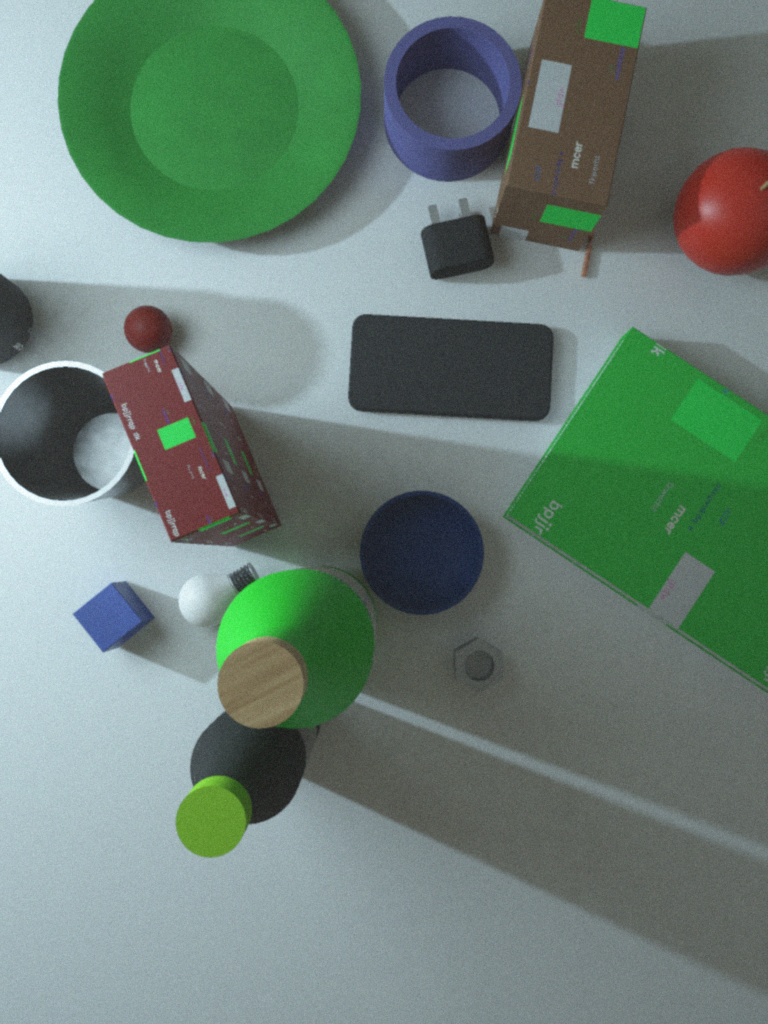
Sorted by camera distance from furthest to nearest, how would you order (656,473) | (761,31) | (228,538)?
1. (761,31)
2. (656,473)
3. (228,538)

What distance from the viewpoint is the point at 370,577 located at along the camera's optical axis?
0.573 meters

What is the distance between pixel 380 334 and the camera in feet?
1.961

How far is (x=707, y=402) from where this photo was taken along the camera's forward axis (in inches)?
22.68

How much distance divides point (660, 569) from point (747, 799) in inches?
6.89

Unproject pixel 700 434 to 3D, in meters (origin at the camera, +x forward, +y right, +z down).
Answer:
(0.575, 0.214, -0.052)

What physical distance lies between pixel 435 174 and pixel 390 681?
359 mm

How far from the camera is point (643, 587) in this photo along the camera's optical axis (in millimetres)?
569

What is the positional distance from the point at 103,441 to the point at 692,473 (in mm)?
407

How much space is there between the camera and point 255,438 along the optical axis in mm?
602

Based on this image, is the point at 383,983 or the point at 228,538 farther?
the point at 383,983

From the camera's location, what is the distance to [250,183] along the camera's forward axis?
60.7 centimetres

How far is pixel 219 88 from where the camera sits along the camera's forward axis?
0.611m

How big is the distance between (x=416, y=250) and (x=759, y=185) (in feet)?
0.743

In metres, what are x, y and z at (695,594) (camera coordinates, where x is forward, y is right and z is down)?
(0.569, 0.209, 0.055)

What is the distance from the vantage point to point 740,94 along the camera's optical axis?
0.616 meters

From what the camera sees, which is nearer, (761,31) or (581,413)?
(581,413)
